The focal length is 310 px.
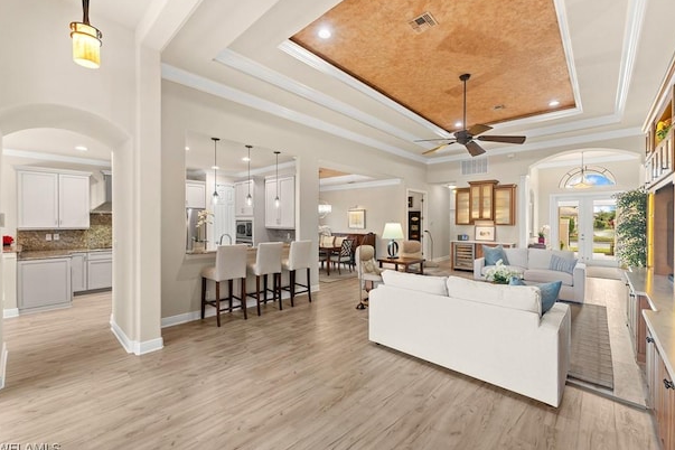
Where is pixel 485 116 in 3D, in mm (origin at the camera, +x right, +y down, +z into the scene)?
(2924, -2136, 6048)

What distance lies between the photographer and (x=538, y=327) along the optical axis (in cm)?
240

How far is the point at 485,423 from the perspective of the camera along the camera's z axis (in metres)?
2.18

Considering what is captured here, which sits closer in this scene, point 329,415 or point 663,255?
point 329,415

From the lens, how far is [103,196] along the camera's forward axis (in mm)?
6512

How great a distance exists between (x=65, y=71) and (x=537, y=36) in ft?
15.8

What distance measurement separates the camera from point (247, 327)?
4126mm

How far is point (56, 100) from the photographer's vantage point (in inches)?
113

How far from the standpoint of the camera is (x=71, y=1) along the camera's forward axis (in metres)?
2.94

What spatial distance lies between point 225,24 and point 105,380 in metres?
3.53

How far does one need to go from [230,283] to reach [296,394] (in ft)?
8.23

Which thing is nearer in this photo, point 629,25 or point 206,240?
point 629,25

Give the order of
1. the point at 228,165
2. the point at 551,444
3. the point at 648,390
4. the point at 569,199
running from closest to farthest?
the point at 551,444
the point at 648,390
the point at 228,165
the point at 569,199

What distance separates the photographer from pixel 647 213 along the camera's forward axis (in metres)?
4.05

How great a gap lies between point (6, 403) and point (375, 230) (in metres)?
8.91

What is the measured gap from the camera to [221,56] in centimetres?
379

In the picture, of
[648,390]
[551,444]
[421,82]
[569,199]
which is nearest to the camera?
[551,444]

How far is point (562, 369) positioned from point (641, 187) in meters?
4.48

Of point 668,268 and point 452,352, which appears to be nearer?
point 452,352

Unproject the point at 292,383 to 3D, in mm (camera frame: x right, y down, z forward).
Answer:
(-395, 1401, 2735)

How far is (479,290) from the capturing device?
2749mm

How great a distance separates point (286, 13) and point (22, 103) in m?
2.45

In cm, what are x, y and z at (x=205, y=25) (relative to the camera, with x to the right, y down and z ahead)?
(-133, -201, 311)
